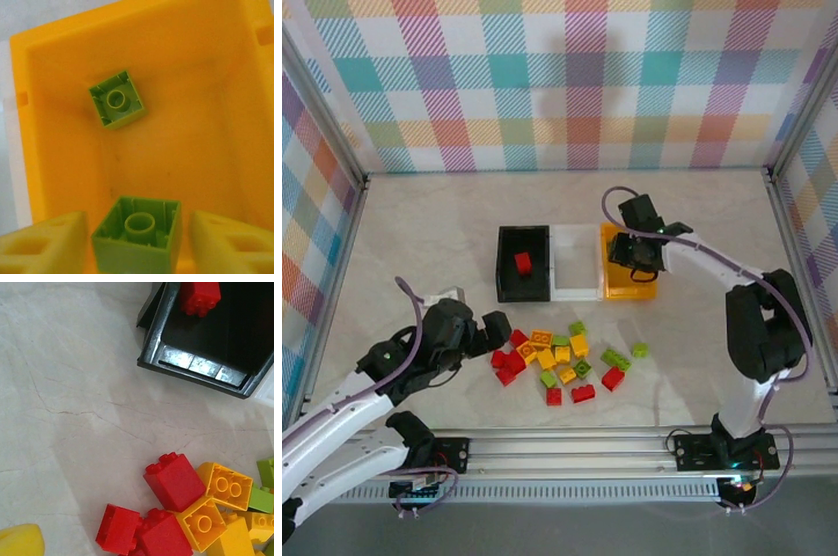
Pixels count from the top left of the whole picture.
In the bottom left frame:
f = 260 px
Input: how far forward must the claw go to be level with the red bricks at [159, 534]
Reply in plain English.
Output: The forward distance from the fingertips along the gripper's axis to the red bricks at [159, 534] is 7.8 centimetres.
